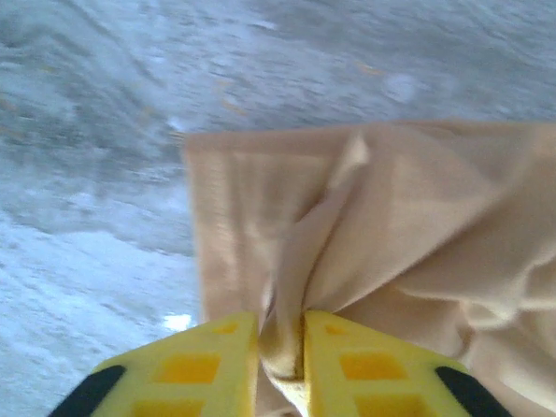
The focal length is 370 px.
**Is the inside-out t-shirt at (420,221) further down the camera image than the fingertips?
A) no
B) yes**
A

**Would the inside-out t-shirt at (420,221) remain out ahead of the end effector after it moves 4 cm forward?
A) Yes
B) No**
B

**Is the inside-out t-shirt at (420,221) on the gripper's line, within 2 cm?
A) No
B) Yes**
A

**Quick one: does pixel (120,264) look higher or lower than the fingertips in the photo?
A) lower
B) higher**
B

